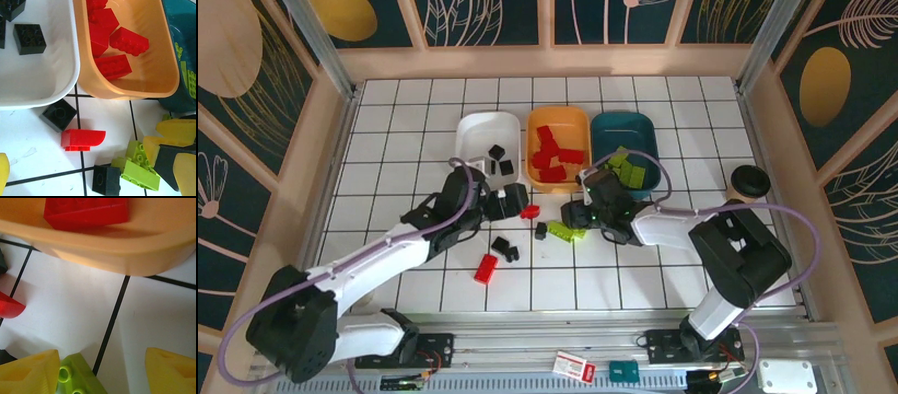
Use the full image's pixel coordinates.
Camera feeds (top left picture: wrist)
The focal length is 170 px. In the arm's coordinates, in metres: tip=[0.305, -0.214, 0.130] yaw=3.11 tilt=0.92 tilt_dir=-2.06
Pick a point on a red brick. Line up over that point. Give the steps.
Red brick: at (82, 139)
Spot straight below the gripper: (38, 159)
Offset right in the image ~ 0.041 m
Offset up in the image ~ 0.021 m
Image right, in the arm's axes = (cos(yaw), sin(yaw)) = (cos(3.11), sin(3.11)) = (-1.000, 0.032)
Image up, in the arm's axes = (-sin(yaw), cos(yaw)) = (-0.032, -1.000)
Move = offset right * image right + offset up * image up = 0.041 * (-1.000, 0.032) + 0.021 * (-0.032, -1.000) = (-0.042, -0.020) m
New position = tip + move = (0.305, -0.214) + (-0.042, -0.020) = (0.263, -0.234) m
Length of the move = sqrt((-0.042)**2 + (-0.020)**2) = 0.047 m
Lined up before the move (within 0.02 m)? 0.047 >= 0.02, so no
